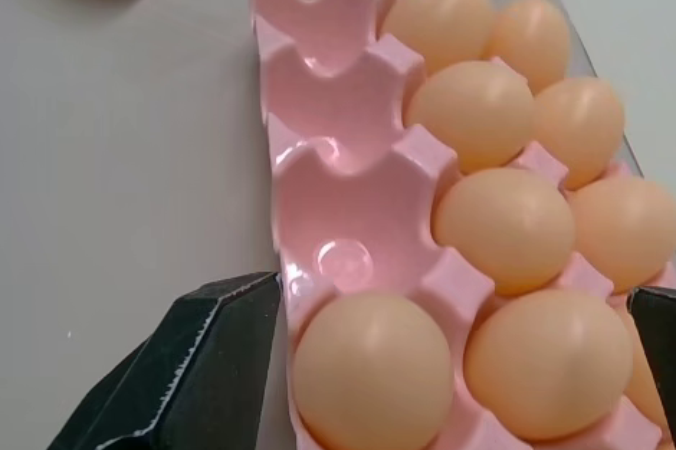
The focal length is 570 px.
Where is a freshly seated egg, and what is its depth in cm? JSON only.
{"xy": [373, 374], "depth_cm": 12.2}
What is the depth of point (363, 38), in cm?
21.8
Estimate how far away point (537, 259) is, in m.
0.160
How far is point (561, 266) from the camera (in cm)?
16.6
